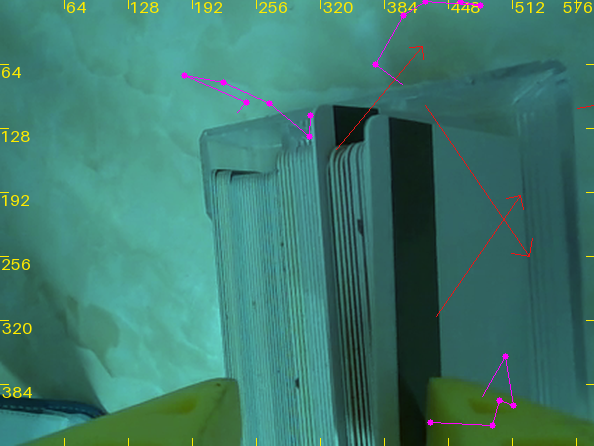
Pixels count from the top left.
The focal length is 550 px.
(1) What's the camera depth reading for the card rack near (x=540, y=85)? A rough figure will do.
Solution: 15 cm
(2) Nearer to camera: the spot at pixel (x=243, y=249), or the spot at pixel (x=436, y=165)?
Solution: the spot at pixel (x=436, y=165)
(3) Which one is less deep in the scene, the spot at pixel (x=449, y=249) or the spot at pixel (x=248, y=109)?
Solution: the spot at pixel (x=449, y=249)
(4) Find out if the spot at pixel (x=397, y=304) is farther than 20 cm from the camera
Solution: nope
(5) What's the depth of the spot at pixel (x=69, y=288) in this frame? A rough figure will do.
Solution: 27 cm
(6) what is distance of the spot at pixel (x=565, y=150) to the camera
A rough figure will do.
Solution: 15 cm
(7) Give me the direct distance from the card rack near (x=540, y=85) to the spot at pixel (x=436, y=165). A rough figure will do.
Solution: 7 cm
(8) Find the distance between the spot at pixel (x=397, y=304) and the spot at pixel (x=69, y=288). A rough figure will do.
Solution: 22 cm
